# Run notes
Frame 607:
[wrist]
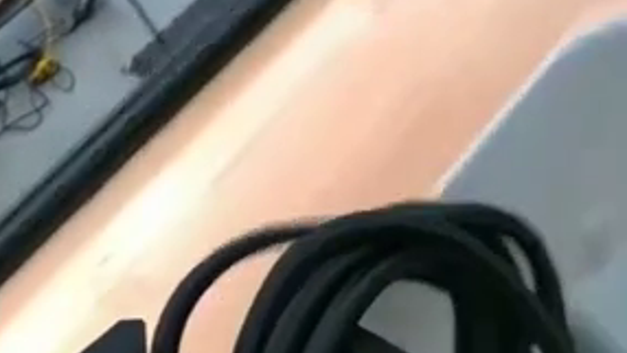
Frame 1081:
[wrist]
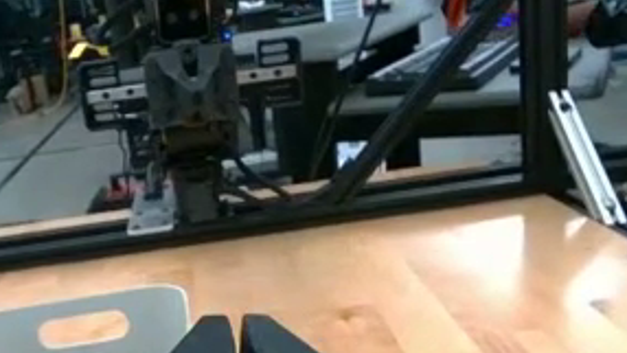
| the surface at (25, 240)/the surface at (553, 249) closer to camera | the surface at (553, 249) |
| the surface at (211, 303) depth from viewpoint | 59.4 cm |
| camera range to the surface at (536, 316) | 53.3 cm |
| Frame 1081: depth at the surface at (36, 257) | 72.2 cm |
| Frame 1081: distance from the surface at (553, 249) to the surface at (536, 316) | 13.0 cm |
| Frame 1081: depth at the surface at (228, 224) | 75.2 cm |
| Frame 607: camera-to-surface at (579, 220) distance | 22.3 cm |
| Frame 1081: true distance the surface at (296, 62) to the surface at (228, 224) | 21.9 cm |
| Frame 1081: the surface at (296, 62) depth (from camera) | 60.4 cm |
